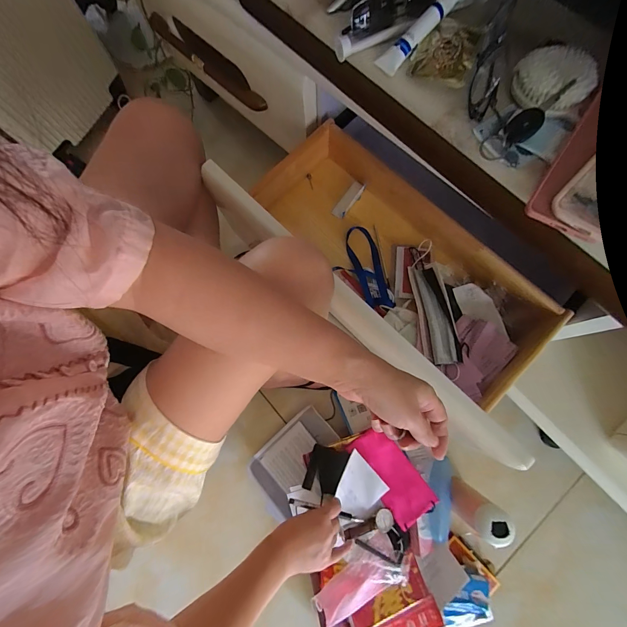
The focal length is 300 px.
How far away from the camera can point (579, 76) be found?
0.308 meters

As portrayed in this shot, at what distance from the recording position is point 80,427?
0.222 m

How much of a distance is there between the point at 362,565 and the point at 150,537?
390 mm

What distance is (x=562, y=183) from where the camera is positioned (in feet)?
1.024

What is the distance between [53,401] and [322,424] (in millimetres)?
562

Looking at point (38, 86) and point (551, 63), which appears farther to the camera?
point (38, 86)

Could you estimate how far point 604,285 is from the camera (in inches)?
23.59

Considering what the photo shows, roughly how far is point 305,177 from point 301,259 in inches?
15.64

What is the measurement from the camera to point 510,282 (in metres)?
0.503

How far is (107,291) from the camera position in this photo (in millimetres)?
219

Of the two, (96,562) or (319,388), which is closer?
(96,562)

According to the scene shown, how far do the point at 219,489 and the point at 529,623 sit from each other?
0.703 meters

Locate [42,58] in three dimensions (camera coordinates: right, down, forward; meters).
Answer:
(-0.639, -0.599, 0.707)

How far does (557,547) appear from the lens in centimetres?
61.6

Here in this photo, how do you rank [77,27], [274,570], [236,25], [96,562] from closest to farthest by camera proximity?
[96,562] → [274,570] → [236,25] → [77,27]

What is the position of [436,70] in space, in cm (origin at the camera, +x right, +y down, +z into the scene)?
(14.4, -28.5, 35.2)

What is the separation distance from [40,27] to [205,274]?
900 millimetres

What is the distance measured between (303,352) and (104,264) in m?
0.159

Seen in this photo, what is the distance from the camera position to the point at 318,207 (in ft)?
2.217

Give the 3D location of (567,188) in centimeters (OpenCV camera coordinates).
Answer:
(25.7, -12.7, 30.5)

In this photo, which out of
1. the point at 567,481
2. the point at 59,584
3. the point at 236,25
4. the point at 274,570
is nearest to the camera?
the point at 59,584

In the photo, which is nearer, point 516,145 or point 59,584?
point 59,584

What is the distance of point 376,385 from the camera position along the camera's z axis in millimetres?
263
